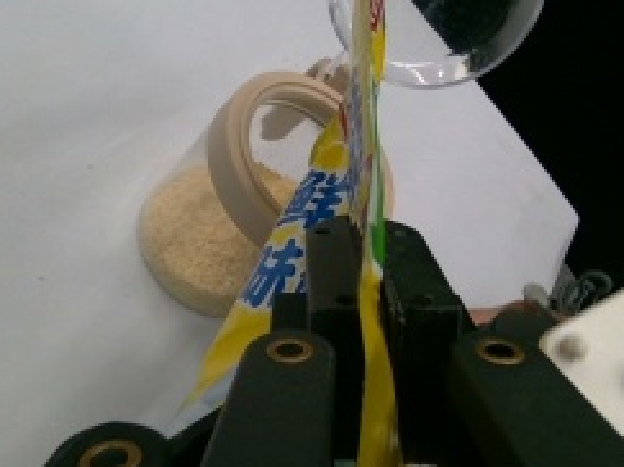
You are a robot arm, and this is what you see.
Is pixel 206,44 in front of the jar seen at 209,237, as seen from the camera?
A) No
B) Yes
A
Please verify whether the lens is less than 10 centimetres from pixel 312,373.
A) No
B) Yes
B
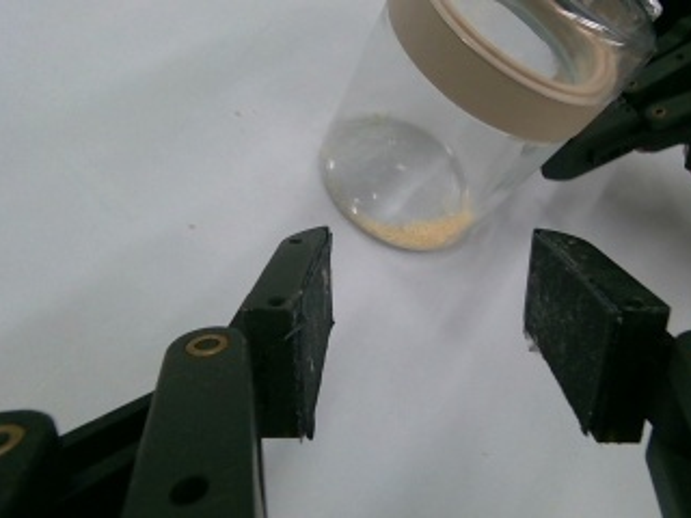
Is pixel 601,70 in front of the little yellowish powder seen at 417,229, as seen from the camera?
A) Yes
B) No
A
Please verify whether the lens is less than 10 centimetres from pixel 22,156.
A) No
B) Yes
A
